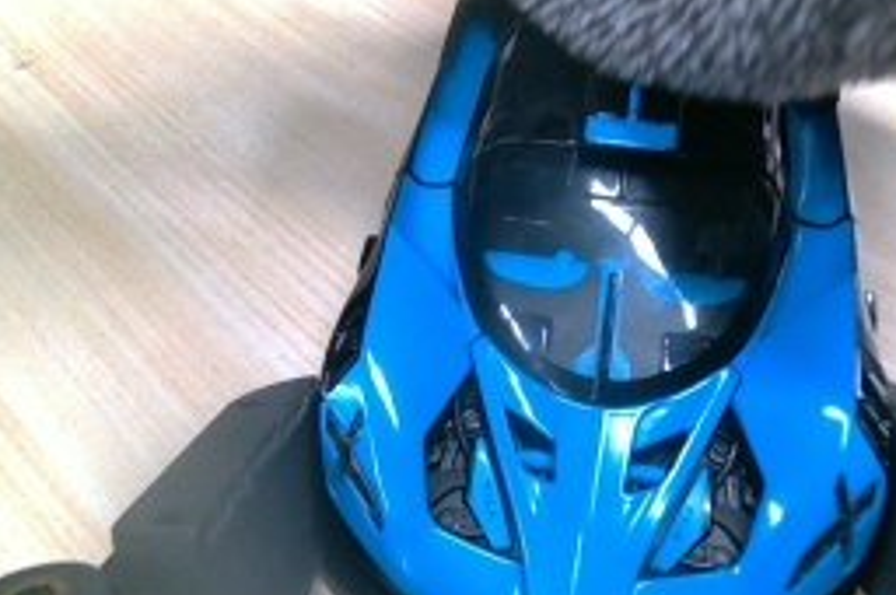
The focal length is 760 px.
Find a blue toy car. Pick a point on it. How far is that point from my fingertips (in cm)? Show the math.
Where the fingertips would meet: pixel (570, 425), depth ~ 11.2 cm
Blue toy car: pixel (607, 414), depth ~ 8.7 cm
Forward = object depth - fingertip depth = 8.7 - 11.2 = -2.5 cm
Right of the fingertips ~ 0.2 cm
Down from the fingertips ~ -0.3 cm
Distance = sqrt(forward**2 + right**2 + down**2) = sqrt((-2.5)**2 + 0.2**2 + (-0.3)**2) = 2.5 cm
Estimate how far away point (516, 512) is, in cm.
8.4
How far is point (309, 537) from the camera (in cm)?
8.2
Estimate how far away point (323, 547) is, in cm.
8.6
